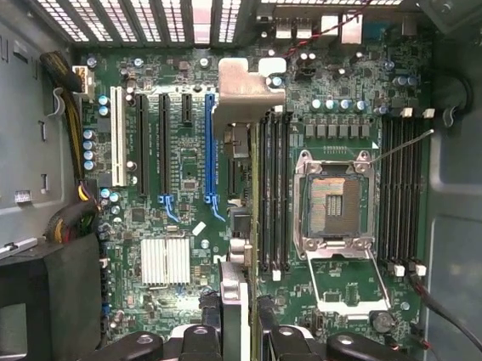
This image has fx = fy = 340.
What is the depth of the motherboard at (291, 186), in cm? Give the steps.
Physical span ≈ 30.6 cm
Edge pixels: (97, 182), (425, 189)
Span in the image = sqrt((425 - 97)^2 + (189 - 182)^2) = 328 px
Distance from the camera = focal length * physical span / span in the image = 340 * 30.6 / 328 = 31.7 cm
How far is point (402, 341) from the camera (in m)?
0.328
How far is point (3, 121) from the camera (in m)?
0.197
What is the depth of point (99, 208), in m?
0.261
